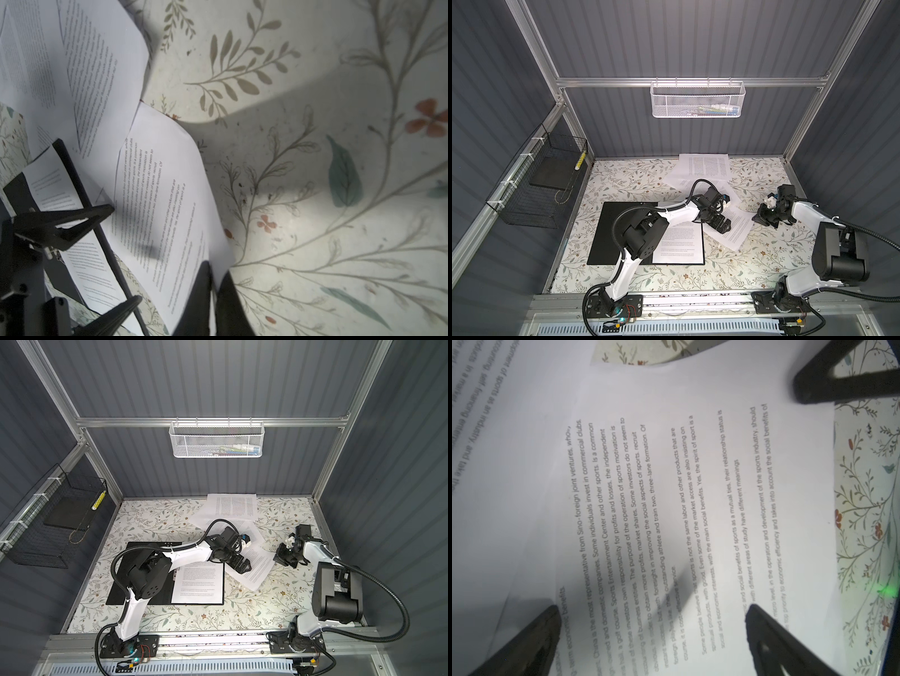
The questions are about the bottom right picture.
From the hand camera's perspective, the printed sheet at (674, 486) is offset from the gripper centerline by forty-five millimetres up.
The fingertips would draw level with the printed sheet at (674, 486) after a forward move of fifty-three millimetres.
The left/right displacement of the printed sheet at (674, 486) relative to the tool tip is sixteen millimetres right.
